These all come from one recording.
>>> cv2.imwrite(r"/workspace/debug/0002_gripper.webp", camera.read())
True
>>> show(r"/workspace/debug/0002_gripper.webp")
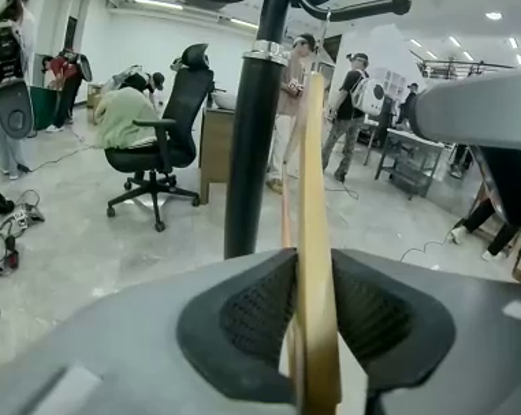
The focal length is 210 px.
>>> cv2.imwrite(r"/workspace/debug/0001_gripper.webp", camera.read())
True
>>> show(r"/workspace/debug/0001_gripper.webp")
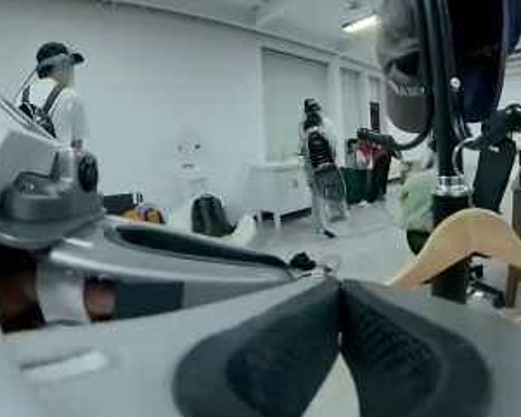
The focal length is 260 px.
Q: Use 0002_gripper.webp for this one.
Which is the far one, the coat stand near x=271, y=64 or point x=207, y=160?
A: point x=207, y=160
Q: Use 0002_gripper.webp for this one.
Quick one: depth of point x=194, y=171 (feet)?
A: approx. 7.2 ft
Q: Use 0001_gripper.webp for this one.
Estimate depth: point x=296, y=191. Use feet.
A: approx. 11.7 ft
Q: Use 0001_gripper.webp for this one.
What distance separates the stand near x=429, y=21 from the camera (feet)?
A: approx. 0.7 ft
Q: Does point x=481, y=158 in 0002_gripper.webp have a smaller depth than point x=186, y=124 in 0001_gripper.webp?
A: yes
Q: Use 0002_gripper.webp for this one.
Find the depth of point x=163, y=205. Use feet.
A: approx. 5.5 ft
